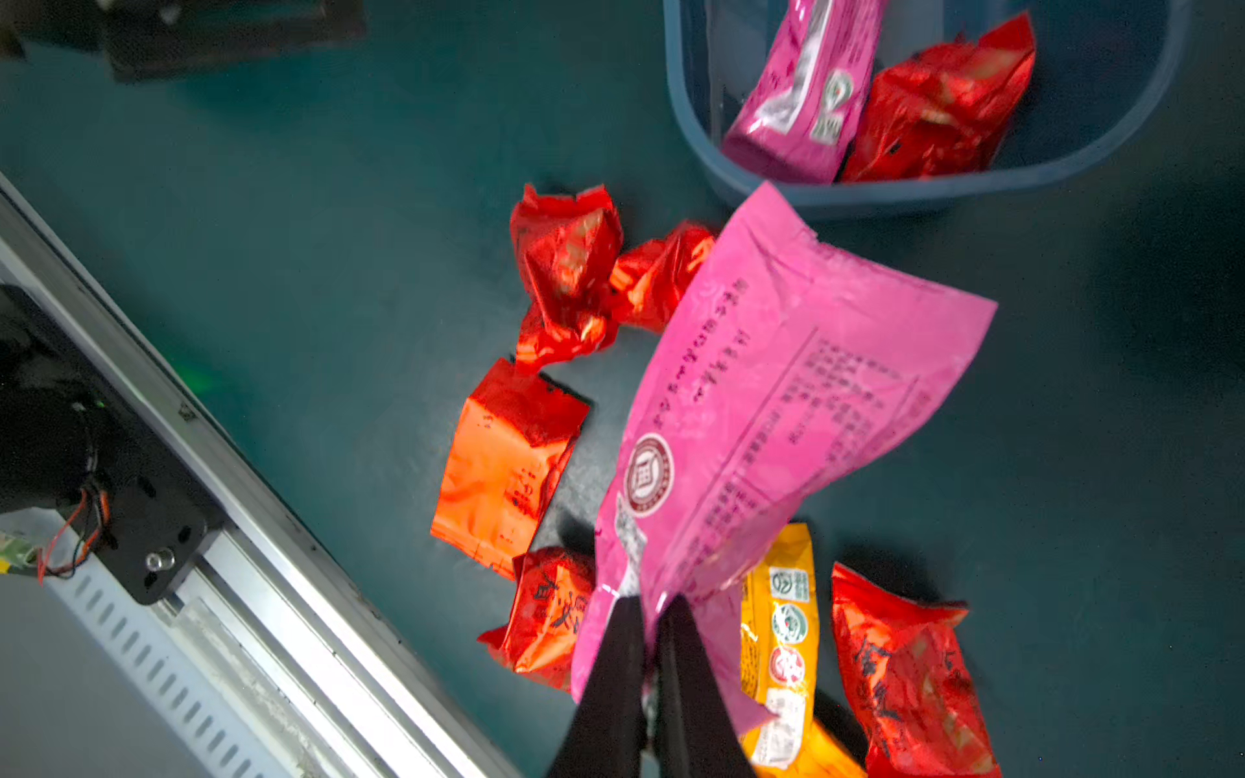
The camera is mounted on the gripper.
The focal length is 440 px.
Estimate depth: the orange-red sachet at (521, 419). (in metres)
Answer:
0.215 m
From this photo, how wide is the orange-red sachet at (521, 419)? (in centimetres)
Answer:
5.6 cm
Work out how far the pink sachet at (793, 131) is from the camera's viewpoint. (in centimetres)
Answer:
18.1 cm
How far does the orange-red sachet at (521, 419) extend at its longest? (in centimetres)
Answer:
9.8 cm
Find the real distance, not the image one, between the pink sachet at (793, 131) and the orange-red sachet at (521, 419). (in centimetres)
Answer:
17.0 cm
